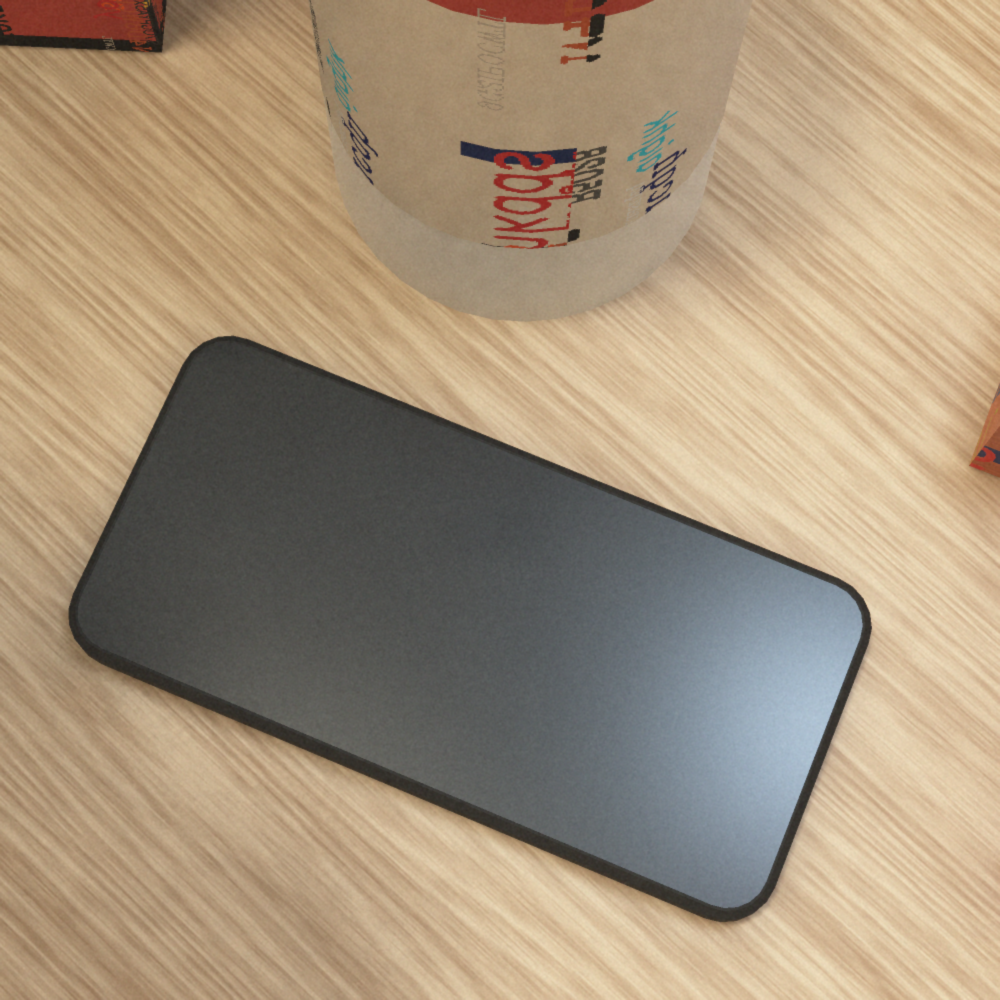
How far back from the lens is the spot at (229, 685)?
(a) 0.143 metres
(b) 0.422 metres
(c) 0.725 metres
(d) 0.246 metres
b
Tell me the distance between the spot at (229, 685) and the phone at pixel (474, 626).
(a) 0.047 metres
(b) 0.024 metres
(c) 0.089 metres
a
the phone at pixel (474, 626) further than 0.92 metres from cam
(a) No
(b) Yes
a
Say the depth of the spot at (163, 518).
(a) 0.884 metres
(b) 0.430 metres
b
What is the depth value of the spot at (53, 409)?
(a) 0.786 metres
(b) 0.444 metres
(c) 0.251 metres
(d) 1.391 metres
b
